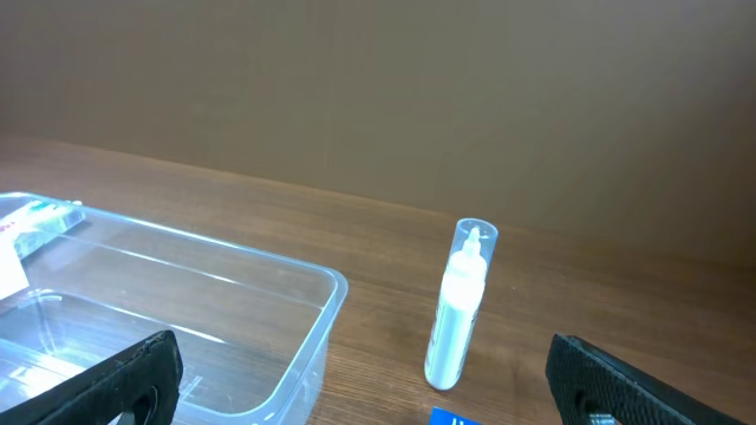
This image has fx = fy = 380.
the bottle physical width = 2.7 centimetres
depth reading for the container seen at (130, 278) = 38.9 centimetres
